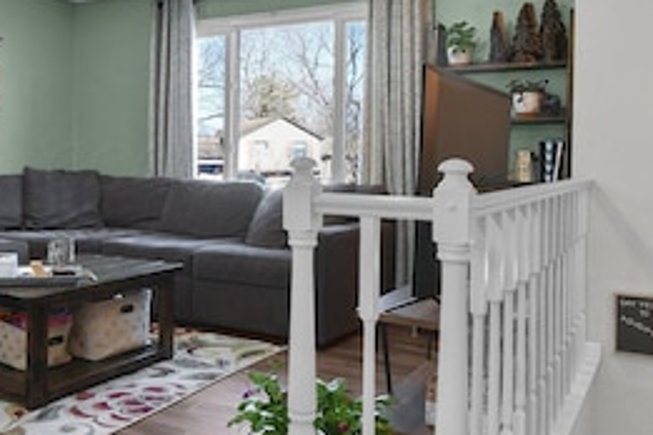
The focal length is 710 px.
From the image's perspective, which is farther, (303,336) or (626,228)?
(626,228)

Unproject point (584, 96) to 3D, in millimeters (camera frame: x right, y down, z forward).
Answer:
(1227, -615, 3747)

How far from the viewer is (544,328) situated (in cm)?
252

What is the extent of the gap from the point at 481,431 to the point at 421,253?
2.14ft

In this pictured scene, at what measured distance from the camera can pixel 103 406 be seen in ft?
10.2

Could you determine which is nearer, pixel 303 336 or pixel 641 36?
pixel 303 336

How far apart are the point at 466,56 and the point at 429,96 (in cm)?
308

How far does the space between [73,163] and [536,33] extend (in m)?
4.05

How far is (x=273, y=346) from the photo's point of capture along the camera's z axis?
4304 mm

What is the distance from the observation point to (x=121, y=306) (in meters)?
3.58

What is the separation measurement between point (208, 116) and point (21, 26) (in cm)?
177

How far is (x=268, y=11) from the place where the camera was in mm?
5501

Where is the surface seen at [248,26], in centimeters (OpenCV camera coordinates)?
(-65, -156, 564)

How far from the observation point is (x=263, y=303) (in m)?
4.42

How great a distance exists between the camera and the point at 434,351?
333cm

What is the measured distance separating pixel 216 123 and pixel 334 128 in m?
1.07

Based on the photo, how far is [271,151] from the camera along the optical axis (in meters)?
5.68

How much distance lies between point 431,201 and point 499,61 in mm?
3252

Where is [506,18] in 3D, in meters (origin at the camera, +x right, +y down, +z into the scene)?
(1.10, -1.28, 4.71)

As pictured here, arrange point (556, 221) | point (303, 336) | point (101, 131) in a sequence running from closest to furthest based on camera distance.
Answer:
point (303, 336) < point (556, 221) < point (101, 131)

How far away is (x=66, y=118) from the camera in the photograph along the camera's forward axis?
6210 millimetres

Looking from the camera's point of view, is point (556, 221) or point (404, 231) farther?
point (404, 231)

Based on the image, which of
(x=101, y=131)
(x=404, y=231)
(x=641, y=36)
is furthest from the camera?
(x=101, y=131)
